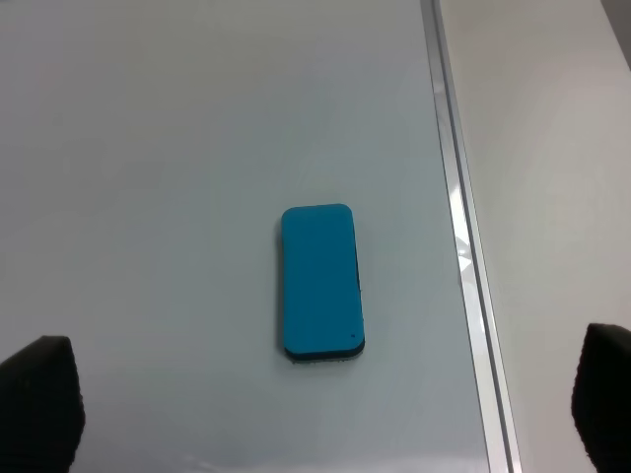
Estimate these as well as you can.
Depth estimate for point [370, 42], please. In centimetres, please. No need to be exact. 58 centimetres.
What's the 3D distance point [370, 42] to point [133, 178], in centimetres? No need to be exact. 26 centimetres.
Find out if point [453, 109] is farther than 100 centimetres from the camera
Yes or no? No.
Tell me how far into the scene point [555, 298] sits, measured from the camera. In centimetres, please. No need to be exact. 41 centimetres.
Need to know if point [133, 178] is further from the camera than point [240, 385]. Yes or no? Yes.
